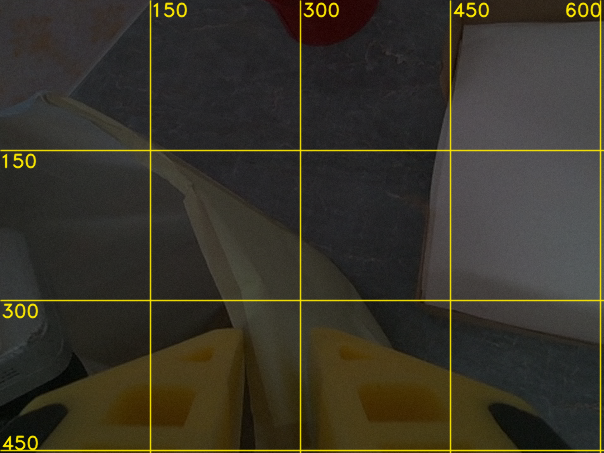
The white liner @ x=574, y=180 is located 26.2 cm from the end effector's fingertips.
